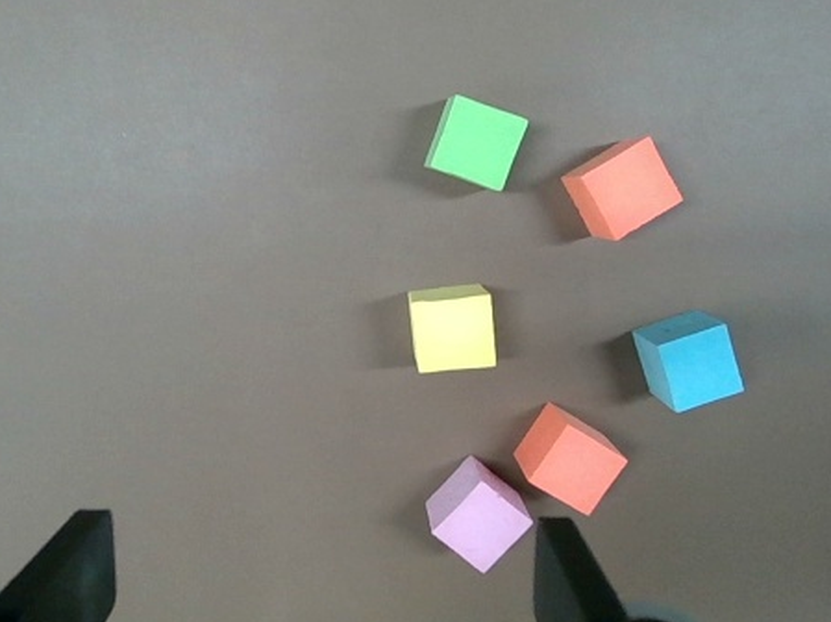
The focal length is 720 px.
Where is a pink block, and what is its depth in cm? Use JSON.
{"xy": [480, 513], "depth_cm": 60.5}
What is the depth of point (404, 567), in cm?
67.4
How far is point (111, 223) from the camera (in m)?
0.624
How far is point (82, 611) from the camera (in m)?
0.136
